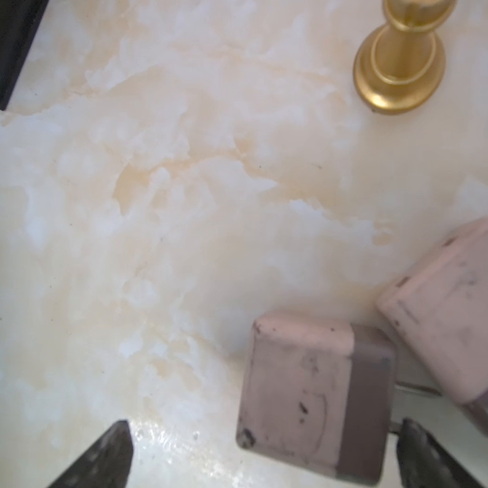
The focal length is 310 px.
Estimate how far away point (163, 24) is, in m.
0.138
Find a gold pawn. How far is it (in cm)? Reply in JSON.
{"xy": [400, 60], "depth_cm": 9.9}
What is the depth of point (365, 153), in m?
0.118
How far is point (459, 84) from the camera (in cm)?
11.2
